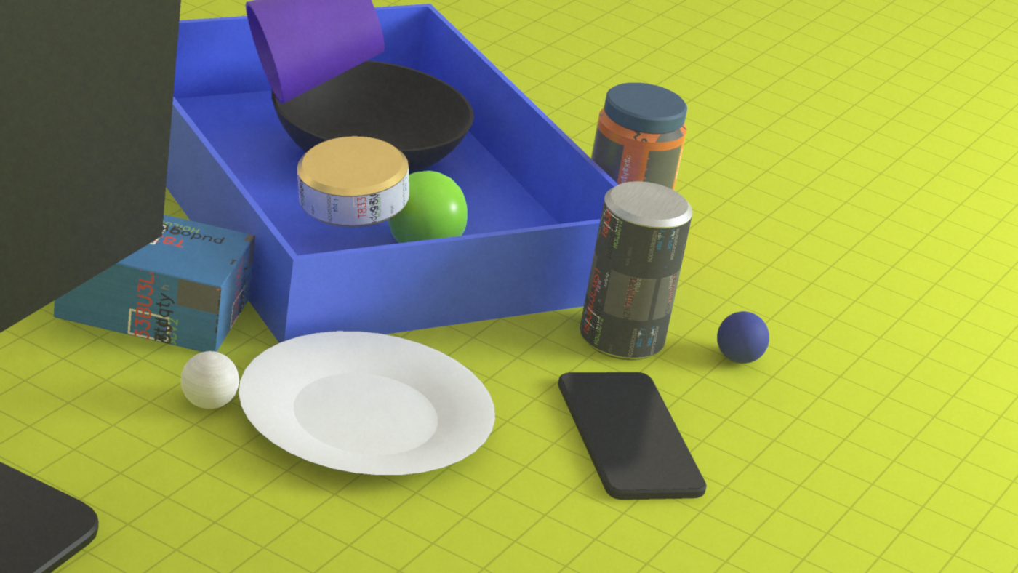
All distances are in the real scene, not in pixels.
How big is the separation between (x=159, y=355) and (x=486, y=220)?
0.349 meters

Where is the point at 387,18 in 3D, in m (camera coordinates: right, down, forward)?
(-0.108, -0.240, 2.031)

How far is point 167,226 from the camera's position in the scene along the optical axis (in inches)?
65.67

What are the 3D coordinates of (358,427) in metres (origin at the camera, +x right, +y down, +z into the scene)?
(-0.104, 0.098, 1.574)

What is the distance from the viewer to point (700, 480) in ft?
5.159

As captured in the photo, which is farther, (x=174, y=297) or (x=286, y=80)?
(x=286, y=80)

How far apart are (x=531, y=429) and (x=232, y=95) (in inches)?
21.02

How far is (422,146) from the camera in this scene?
194.4 centimetres

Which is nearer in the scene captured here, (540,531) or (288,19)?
(540,531)

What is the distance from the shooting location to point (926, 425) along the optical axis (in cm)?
169.4

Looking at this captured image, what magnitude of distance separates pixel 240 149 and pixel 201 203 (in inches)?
5.81

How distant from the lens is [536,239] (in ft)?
5.623

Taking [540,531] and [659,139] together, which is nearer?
[540,531]

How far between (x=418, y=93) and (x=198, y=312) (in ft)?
1.391

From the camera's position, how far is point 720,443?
1.632 meters

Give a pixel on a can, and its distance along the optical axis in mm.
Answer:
(353, 182), 1715 mm

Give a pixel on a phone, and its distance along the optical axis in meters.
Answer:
(631,436), 1.607 meters

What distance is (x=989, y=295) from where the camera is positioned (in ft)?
6.188

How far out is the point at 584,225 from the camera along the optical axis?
1.728 metres
